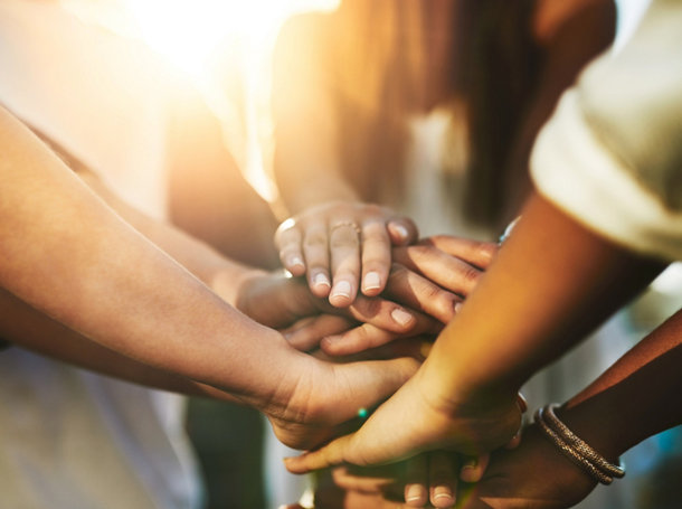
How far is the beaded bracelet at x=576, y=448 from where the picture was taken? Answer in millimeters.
466

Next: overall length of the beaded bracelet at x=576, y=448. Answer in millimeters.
63

